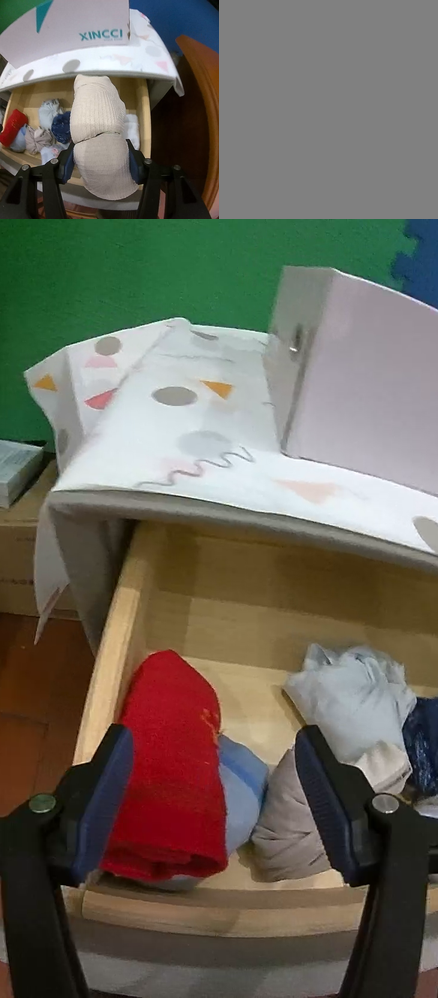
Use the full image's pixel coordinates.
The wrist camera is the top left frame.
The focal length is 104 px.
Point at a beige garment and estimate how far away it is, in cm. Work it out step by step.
Pixel: (98, 121)
Edges: (73, 141), (122, 133)
Apparent span = sqrt((122 - 73)^2 + (141 - 133)^2) = 50 px
Actual span ≈ 4.9 cm
Depth = focal length * actual span / apparent span = 104 * 4.9 / 50 = 10.2 cm
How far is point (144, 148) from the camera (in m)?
0.167
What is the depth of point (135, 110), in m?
0.261
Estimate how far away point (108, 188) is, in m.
0.080
